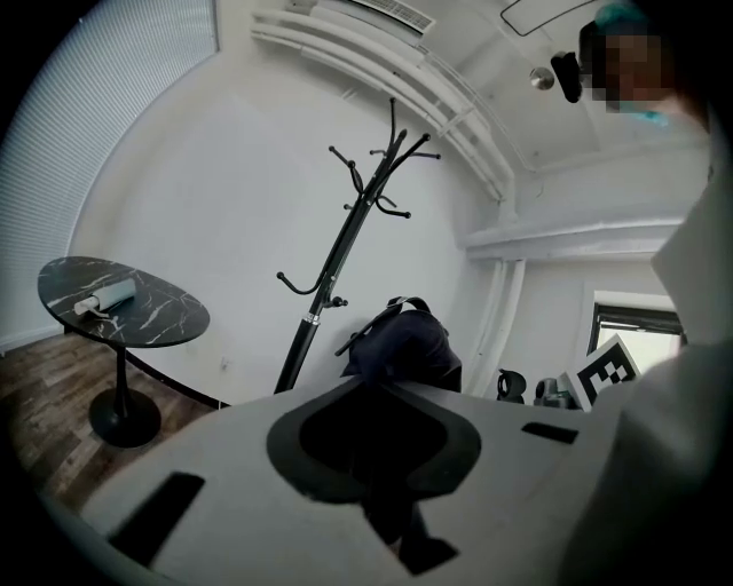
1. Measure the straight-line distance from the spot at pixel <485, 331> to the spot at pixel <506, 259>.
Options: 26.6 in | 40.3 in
26.6 in
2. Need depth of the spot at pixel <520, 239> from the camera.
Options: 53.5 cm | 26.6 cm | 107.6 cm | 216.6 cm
107.6 cm
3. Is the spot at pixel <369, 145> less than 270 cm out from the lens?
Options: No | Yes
Yes
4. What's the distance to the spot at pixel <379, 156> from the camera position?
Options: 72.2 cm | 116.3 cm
116.3 cm
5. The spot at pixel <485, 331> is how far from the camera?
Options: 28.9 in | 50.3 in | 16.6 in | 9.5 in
50.3 in
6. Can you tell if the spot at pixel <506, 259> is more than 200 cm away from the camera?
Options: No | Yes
No
